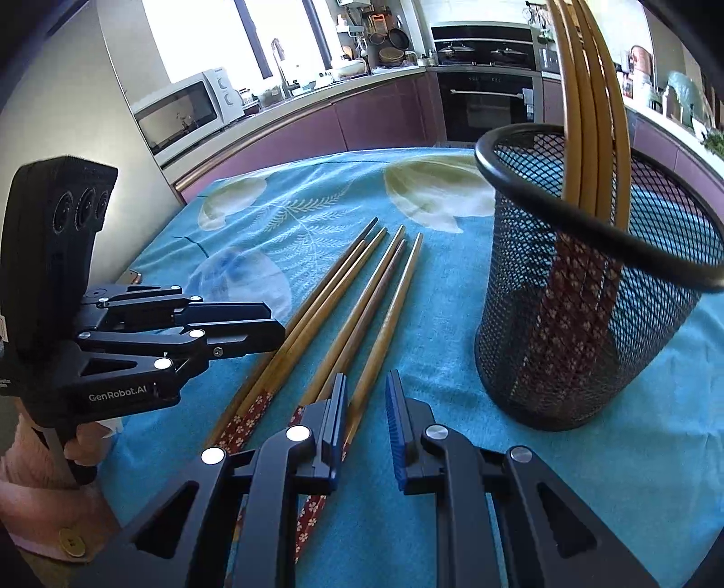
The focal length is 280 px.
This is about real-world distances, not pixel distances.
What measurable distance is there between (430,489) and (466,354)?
7.6cm

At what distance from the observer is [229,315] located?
0.491 ft

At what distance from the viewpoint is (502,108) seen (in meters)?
1.471

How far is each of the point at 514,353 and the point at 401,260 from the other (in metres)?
0.107

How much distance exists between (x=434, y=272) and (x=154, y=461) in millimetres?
217

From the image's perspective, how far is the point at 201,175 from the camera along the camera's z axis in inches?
20.87

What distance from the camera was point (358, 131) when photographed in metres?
1.047

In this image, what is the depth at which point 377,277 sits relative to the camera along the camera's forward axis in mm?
168

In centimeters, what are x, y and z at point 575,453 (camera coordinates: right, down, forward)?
(9.0, 6.0, 8.1)

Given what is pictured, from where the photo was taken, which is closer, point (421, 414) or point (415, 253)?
point (421, 414)

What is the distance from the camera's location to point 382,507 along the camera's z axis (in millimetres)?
92

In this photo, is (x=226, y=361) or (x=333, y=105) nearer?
(x=226, y=361)

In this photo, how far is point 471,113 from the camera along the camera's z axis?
1632 millimetres

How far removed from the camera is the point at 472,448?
0.069 metres

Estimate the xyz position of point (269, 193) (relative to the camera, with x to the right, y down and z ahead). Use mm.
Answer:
(-115, -145, 303)

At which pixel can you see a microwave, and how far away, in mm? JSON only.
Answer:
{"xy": [181, 113], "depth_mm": 544}

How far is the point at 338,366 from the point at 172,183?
2.072 ft

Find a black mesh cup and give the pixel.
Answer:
(588, 339)
